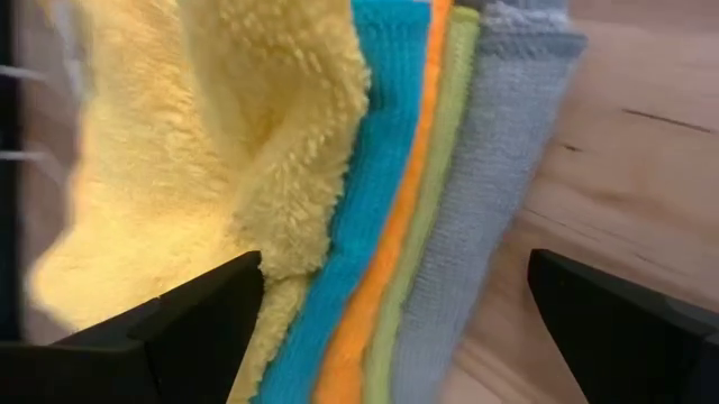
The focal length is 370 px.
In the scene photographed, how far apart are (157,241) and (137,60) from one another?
67 millimetres

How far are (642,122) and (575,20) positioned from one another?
3.4 centimetres

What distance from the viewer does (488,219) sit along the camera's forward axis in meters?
0.12

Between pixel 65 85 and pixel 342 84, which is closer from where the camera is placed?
pixel 342 84

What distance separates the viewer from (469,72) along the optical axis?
0.341 feet

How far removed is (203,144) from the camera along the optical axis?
0.13 metres

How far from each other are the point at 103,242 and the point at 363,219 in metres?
0.11

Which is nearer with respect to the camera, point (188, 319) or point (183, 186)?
point (188, 319)

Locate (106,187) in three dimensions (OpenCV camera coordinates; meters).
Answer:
(-0.104, -0.006, 0.144)

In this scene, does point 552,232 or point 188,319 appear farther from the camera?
point 552,232

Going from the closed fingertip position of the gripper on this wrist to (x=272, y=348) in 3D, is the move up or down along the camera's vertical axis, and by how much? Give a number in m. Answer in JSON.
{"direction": "down", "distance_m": 0.024}

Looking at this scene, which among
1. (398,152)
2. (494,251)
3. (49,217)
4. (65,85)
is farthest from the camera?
(49,217)

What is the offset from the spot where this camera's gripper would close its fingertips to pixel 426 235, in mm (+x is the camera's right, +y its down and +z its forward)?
(10, -8, 12)

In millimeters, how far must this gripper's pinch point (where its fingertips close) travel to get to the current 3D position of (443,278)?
24

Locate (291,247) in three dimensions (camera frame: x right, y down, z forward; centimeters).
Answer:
(-2.0, 1.2, 10.0)

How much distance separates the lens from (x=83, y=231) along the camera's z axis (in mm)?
146

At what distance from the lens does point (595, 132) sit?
10.2 cm

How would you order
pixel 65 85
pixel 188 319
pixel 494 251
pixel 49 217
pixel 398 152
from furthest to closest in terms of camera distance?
1. pixel 49 217
2. pixel 65 85
3. pixel 494 251
4. pixel 398 152
5. pixel 188 319

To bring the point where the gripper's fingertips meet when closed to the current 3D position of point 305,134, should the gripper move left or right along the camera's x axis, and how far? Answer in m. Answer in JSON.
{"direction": "left", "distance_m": 0.025}

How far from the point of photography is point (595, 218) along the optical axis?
0.339 ft

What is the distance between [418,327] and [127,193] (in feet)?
0.41

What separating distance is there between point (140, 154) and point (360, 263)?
9.7cm

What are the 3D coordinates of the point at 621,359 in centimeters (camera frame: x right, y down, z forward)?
(5.2, 3.2, 7.3)

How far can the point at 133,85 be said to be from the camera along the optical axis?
0.13 meters

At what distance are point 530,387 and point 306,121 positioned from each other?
4.29 inches

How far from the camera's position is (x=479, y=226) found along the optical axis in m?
0.12

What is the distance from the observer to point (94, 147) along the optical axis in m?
0.14
